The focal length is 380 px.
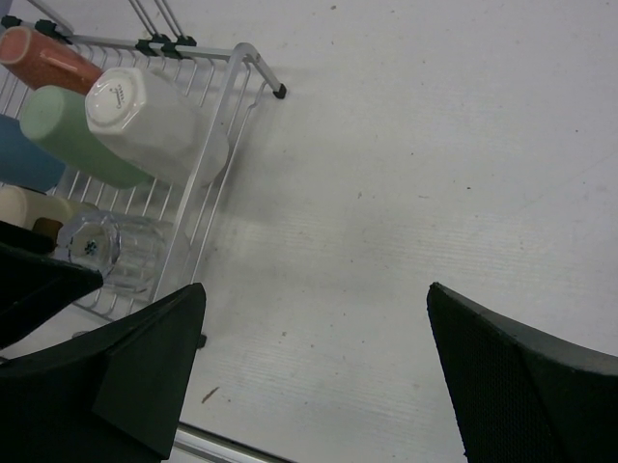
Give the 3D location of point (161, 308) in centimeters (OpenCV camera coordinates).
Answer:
(-4.7, 2.1, 11.5)

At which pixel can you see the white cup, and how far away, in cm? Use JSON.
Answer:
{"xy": [154, 121], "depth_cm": 29.9}

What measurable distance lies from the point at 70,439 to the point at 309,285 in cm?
31.8

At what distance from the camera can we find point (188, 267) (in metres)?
0.433

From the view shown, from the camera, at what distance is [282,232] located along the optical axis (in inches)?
16.04

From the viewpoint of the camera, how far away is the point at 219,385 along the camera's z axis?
15.62 inches

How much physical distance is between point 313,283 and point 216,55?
25.5 centimetres

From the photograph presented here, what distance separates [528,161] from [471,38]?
145mm

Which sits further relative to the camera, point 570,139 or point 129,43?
point 129,43

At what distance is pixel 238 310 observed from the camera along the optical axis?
0.406 metres

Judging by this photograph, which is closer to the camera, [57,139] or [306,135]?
[57,139]

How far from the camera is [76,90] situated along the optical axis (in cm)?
42.6

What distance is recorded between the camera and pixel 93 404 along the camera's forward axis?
78mm

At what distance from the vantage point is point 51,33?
45.4 centimetres

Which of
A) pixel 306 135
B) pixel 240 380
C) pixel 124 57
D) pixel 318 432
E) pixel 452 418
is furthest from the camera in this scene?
pixel 124 57

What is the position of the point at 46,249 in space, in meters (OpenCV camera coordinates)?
(-0.238, 0.010, 0.331)

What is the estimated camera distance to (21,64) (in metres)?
0.383

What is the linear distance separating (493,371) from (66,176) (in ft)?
1.887
